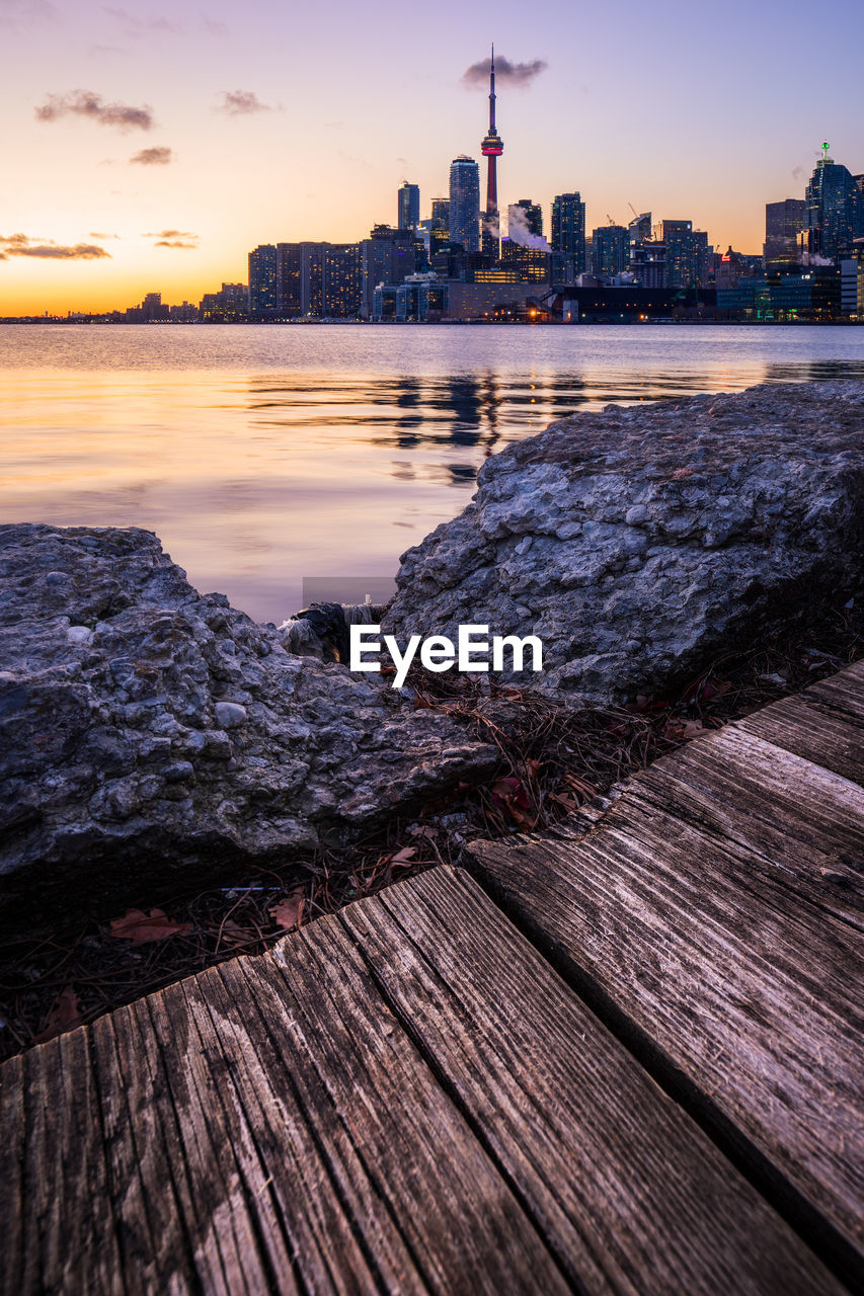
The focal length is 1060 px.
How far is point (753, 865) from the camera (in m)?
0.960
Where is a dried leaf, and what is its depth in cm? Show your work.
Location: (147, 926)
Edges: (111, 925), (190, 926)
Size in pixels = √((190 − 111)² + (926 − 925)²) = 79 px
Real size ≈ 7.5 cm
Depth = focal length × real size ÷ size in pixels = 1060 × 7.5 ÷ 79 = 100.6 cm
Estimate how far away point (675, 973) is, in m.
0.847
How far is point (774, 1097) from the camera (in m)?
0.756
